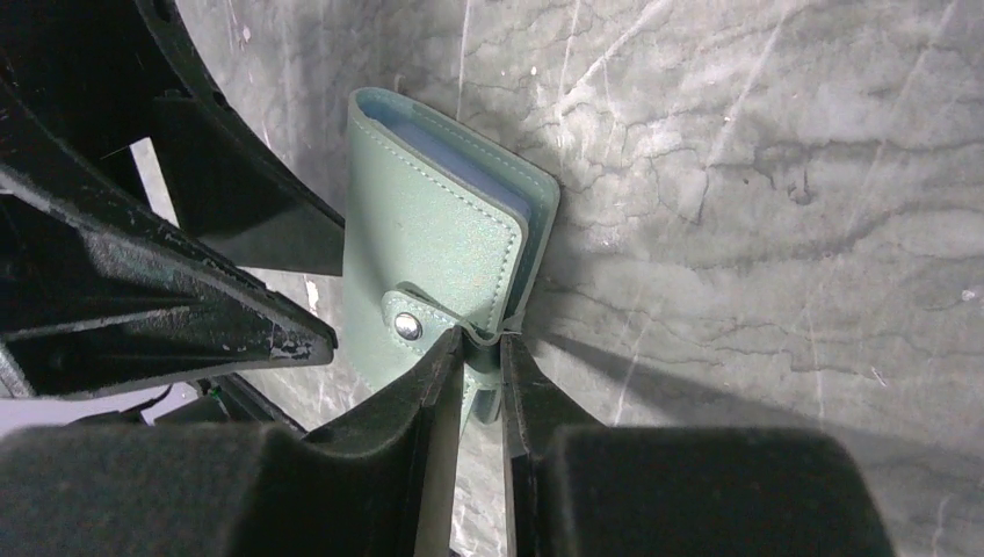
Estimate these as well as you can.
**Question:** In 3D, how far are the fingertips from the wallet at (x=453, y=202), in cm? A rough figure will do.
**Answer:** The wallet at (x=453, y=202) is 4 cm away.

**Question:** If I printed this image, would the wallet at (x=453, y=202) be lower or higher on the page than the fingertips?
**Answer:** In the image, the wallet at (x=453, y=202) appears higher than the fingertips.

